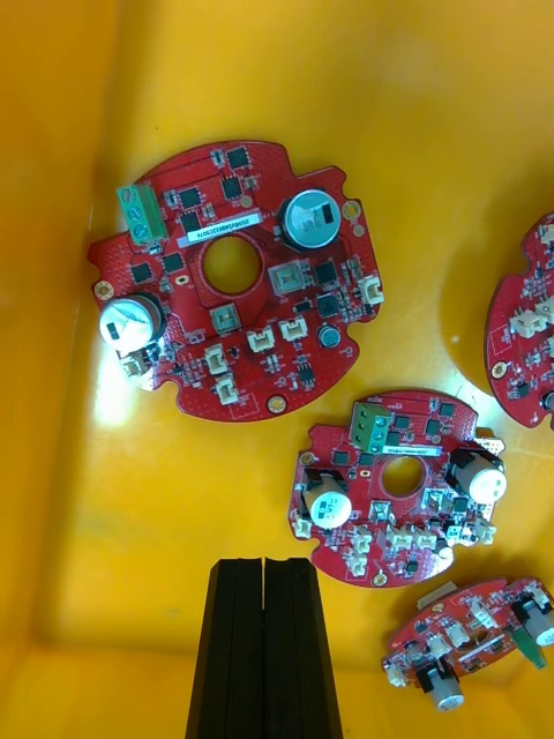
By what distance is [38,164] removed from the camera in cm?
10.0

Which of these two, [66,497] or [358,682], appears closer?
[66,497]

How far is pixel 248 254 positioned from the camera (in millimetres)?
149

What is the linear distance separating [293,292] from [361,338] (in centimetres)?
3.6

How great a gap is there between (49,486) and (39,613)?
7.8 cm

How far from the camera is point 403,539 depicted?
7.33 inches

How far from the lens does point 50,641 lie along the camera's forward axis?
213mm

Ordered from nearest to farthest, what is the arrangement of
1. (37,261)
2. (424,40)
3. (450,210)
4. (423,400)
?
(37,261), (424,40), (450,210), (423,400)

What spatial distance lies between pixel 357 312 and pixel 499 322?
0.051 metres

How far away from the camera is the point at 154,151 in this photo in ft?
0.452

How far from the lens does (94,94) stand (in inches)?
4.68

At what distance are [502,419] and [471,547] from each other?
0.234 feet

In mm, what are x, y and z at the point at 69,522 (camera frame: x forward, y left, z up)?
(187, 82, -68)

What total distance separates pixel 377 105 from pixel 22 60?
10.0 centimetres

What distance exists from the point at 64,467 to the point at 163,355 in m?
0.065

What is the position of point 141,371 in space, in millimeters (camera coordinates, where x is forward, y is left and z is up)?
(150, 41, -4)

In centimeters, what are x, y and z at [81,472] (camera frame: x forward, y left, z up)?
(17.8, 7.3, -4.5)

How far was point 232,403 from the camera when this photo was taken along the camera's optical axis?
6.02 inches

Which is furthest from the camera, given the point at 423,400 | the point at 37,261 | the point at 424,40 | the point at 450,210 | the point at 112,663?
the point at 112,663

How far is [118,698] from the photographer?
0.204 metres

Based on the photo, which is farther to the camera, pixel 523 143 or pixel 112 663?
pixel 112 663

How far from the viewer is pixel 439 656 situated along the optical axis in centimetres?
22.2

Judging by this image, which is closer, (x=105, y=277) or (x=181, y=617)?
(x=105, y=277)
